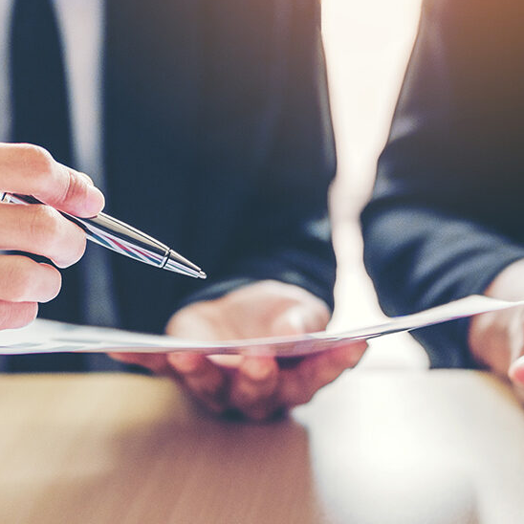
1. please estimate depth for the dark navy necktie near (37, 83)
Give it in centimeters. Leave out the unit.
63.8
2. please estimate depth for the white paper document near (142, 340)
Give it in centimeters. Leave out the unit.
43.4
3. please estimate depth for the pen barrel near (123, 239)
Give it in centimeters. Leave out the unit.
44.0
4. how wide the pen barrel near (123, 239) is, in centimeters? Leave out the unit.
1.2
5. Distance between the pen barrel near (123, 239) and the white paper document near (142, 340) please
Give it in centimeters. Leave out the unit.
4.4
